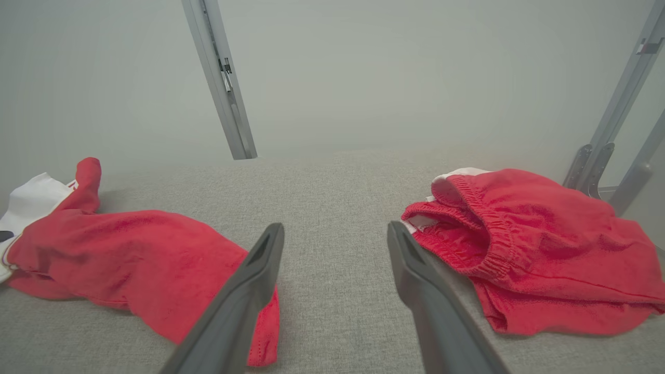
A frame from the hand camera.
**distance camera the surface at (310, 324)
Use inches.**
7.3 in

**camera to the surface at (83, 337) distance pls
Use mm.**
186 mm

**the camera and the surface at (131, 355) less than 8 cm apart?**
nope

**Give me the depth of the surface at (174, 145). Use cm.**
72.5 cm

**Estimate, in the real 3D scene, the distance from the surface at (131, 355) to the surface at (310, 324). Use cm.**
12.9 cm

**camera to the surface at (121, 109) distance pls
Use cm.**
66.5 cm

